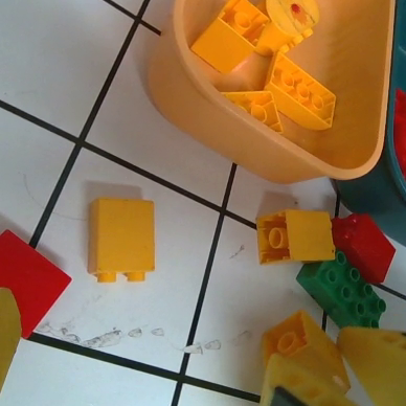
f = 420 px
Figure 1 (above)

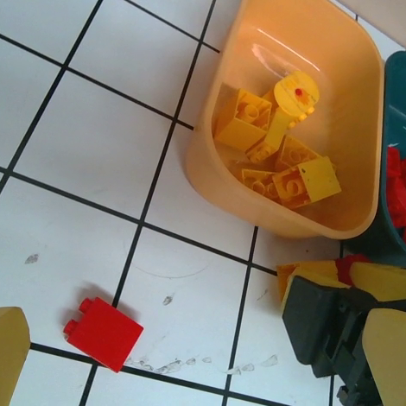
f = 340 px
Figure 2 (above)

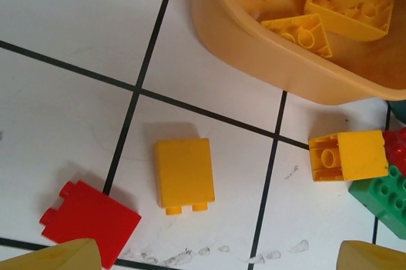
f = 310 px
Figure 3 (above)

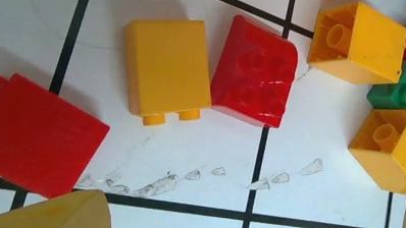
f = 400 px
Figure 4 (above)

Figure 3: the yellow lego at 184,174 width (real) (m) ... 0.033
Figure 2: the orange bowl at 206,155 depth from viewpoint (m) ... 0.240
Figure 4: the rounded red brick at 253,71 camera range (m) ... 0.182
